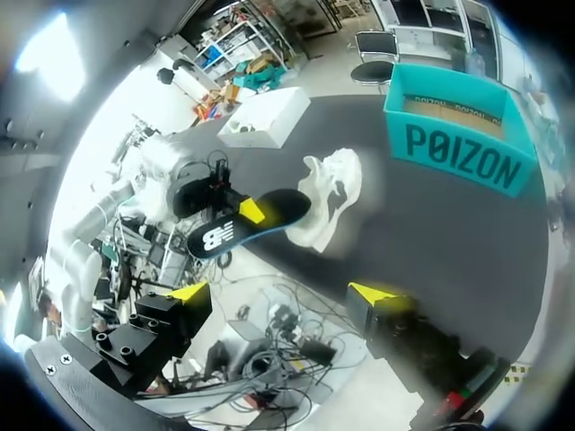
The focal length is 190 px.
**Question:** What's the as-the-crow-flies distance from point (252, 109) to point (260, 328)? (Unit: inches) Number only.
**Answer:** 52.2

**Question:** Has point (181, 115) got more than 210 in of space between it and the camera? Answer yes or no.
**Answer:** No.

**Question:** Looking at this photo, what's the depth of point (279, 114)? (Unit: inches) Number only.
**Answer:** 24.7

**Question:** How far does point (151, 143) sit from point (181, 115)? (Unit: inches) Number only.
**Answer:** 189.8

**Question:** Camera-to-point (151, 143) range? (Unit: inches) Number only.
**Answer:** 14.0

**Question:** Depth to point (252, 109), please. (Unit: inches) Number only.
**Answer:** 31.0

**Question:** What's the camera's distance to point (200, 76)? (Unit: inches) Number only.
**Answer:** 143.7

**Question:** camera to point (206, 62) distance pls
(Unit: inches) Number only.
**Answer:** 130.9

